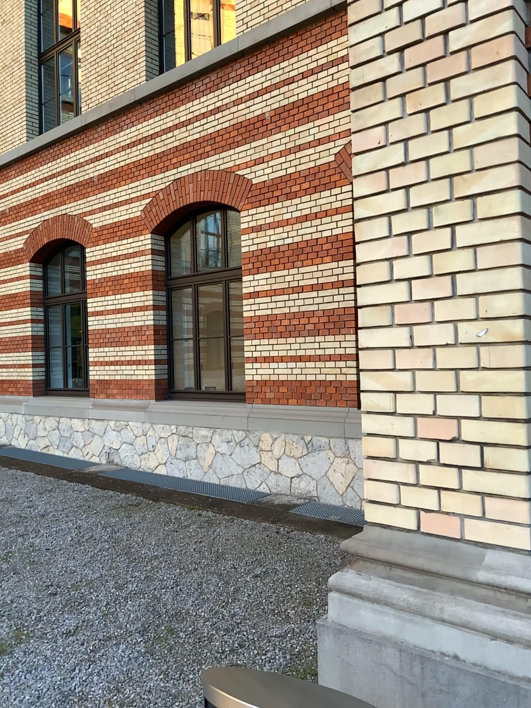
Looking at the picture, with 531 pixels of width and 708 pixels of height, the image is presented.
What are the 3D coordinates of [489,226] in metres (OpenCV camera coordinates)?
(0.62, -0.33, 1.63)

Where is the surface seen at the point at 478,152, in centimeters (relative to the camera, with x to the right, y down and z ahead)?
(60, -54, 164)

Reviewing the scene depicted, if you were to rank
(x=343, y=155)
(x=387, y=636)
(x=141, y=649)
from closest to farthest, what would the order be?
(x=387, y=636) → (x=343, y=155) → (x=141, y=649)

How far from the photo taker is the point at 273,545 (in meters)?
4.80

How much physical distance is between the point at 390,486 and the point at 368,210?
2.88ft

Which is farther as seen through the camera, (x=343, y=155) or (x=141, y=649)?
(x=141, y=649)

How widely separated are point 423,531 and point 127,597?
279 centimetres

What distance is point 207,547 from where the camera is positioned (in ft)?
15.6

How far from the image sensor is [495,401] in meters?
1.63

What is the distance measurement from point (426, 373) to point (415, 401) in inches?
3.6

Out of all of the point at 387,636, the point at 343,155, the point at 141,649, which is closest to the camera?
the point at 387,636

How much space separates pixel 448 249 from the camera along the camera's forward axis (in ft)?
5.59

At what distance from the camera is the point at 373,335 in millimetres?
1874

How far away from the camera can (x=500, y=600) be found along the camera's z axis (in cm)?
157

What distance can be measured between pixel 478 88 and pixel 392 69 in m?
0.30

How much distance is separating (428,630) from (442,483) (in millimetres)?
404

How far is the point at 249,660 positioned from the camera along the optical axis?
120 inches

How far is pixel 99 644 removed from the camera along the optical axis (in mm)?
3328

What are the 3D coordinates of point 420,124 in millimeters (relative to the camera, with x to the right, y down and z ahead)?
(465, -661, 1749)

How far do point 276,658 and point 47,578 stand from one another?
2.00 meters

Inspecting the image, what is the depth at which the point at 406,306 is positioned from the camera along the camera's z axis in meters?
1.79

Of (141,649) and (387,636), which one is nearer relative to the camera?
(387,636)
